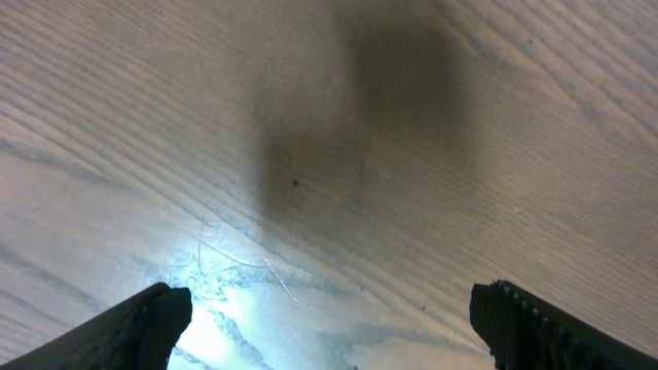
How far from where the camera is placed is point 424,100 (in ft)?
0.713

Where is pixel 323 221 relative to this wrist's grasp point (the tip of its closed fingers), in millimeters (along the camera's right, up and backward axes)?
(-4, 11, -113)

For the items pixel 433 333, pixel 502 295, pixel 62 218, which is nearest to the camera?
pixel 502 295

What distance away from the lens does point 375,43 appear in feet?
0.700

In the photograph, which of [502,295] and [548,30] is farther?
[548,30]

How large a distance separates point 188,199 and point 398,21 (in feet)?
0.569

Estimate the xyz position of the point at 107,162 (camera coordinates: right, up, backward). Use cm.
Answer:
(-13.1, 1.3, -19.3)

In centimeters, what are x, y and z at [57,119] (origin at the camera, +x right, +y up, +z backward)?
(-15.8, 3.8, -19.0)

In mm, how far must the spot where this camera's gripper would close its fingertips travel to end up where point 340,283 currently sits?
118

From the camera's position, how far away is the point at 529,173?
227 millimetres

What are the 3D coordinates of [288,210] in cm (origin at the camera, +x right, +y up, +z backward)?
(-2.7, -1.5, -20.6)

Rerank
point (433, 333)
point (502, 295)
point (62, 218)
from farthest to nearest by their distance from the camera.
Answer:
1. point (433, 333)
2. point (62, 218)
3. point (502, 295)

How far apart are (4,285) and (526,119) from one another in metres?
0.336

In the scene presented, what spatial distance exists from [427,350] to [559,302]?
0.100 meters

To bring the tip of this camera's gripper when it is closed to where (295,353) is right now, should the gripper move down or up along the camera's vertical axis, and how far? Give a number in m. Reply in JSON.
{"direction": "down", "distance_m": 0.070}

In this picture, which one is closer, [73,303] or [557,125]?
[73,303]

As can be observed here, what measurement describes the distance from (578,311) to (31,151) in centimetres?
36.3

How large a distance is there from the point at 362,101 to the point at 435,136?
0.053m

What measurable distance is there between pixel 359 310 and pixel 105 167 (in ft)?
0.577

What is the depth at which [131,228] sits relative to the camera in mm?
195

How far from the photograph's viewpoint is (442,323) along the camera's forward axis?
8.60 inches

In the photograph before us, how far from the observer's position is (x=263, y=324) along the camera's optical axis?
204 mm

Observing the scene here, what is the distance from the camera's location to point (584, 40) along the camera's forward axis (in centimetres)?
23.3

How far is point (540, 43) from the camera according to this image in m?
0.228

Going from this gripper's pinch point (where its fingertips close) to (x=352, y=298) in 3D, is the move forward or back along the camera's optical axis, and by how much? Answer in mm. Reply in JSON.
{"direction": "forward", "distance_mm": 116}

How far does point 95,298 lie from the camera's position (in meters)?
0.192
